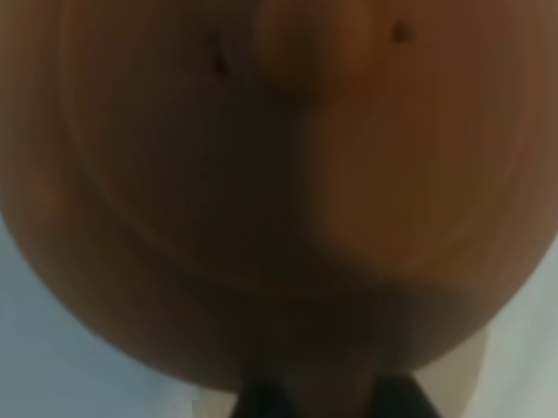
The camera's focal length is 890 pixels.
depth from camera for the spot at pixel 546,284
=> 33.0cm
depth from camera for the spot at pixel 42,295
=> 20.6cm
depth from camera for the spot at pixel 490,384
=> 31.5cm
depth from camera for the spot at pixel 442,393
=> 28.9cm
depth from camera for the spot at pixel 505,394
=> 32.1cm
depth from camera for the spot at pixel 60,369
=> 21.2cm
